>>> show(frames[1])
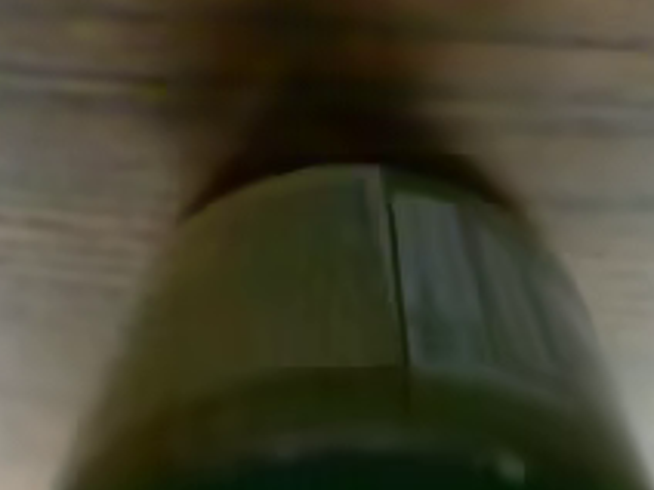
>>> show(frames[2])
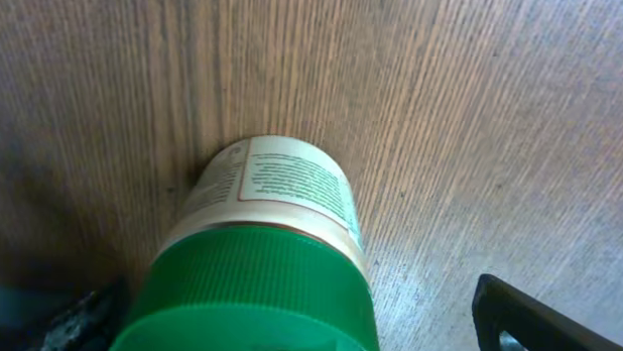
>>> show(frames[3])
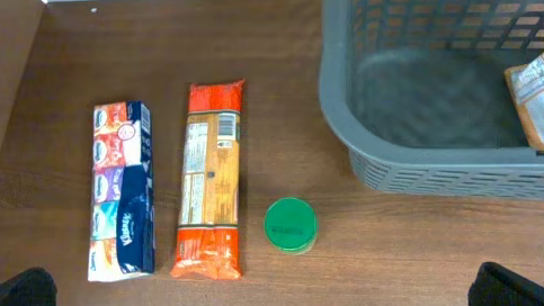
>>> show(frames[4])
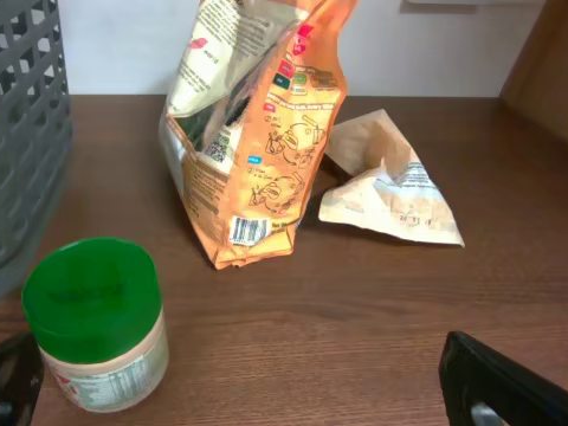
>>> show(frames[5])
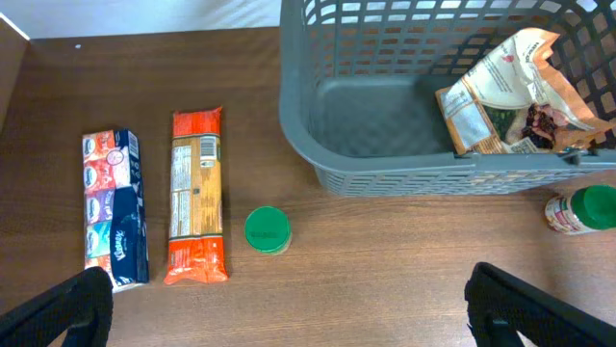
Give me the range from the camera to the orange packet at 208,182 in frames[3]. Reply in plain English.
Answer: It's roughly 54.1 centimetres from the lens.
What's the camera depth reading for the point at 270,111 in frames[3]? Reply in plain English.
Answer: About 60.1 centimetres from the camera.
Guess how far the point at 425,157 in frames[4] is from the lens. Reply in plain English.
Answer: Estimated at 50.6 centimetres.
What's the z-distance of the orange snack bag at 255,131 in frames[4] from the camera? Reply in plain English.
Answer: Its depth is about 26.2 centimetres.
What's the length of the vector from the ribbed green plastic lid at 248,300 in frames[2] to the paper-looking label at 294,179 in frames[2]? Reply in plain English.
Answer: It's about 4.5 centimetres.
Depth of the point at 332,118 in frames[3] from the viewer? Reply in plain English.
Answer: The point at 332,118 in frames[3] sits about 27.8 centimetres away.
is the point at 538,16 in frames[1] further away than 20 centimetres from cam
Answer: no
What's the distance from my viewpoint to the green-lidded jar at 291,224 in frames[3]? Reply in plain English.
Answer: I'd estimate 44.9 centimetres.
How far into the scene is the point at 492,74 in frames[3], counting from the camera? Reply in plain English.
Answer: Estimated at 53.8 centimetres.
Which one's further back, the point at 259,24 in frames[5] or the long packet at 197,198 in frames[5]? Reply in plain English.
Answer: The point at 259,24 in frames[5].
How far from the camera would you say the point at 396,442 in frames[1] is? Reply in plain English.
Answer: Estimated at 7.3 centimetres.
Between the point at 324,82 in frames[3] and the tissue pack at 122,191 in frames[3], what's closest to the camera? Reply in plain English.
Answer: That would be the point at 324,82 in frames[3].
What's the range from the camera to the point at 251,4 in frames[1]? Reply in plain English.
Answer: That's 12.2 centimetres.
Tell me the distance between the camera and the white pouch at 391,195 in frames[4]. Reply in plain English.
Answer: It's about 34.2 centimetres away.
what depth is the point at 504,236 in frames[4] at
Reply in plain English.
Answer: Somewhere near 39.8 centimetres.
